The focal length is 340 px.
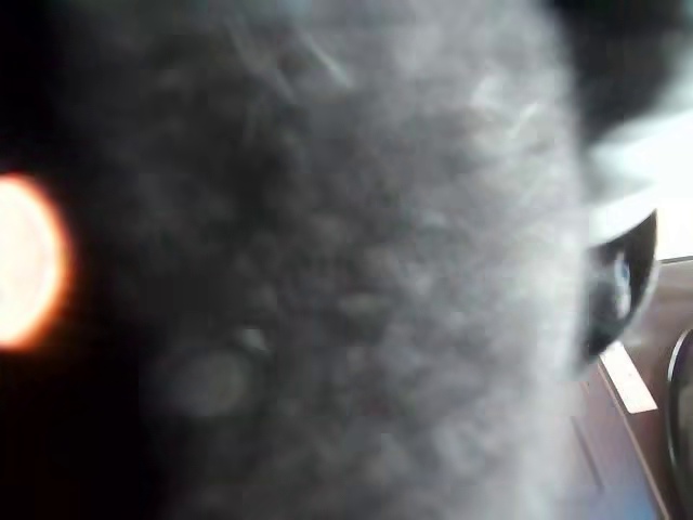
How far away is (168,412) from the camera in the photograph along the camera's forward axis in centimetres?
7.2

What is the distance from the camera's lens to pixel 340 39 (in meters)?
0.071

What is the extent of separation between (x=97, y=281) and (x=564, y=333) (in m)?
0.112

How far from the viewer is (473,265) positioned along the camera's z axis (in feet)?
0.271

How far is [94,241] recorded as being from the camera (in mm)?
70

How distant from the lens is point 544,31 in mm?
76

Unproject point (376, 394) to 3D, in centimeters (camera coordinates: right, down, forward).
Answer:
(0.5, 2.6, 7.5)

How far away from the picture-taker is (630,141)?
0.086 m

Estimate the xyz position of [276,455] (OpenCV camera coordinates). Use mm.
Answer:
(-16, 36, 70)

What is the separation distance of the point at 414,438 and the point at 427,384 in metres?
0.012

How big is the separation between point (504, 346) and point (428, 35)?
7.3 centimetres

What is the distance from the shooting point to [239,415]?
71 mm

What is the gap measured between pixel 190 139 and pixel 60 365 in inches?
2.35

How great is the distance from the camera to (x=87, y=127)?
8.4 centimetres

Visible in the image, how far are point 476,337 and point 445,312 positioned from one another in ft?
0.034

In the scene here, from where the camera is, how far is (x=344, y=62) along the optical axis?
73 mm

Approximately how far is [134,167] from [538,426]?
12.1 centimetres

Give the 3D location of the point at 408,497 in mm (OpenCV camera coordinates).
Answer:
(11, 45, 69)
